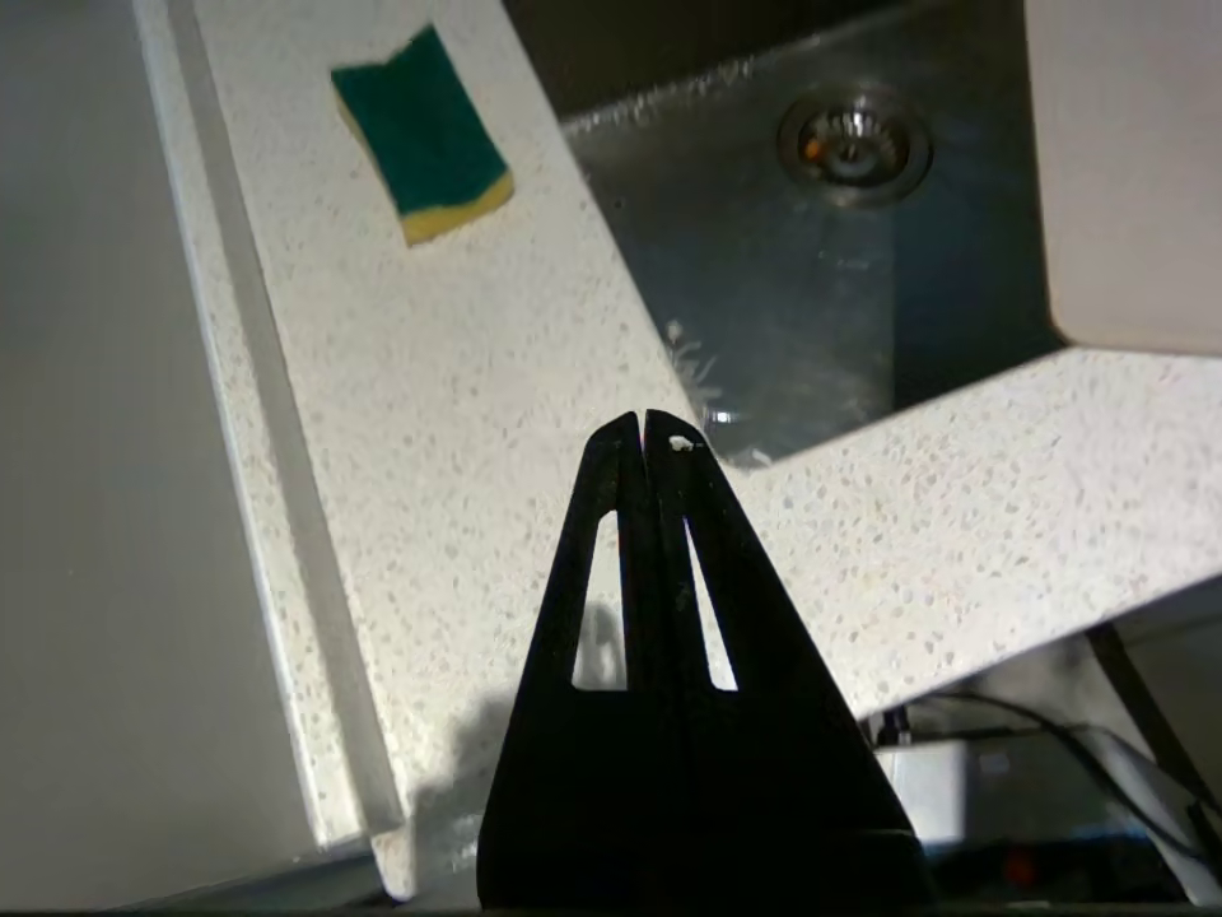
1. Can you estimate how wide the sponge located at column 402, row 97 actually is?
~50 millimeters
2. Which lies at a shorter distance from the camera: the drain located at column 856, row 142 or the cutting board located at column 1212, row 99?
the cutting board
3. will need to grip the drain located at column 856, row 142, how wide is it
~116 millimeters
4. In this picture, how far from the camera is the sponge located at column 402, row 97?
~373 millimeters
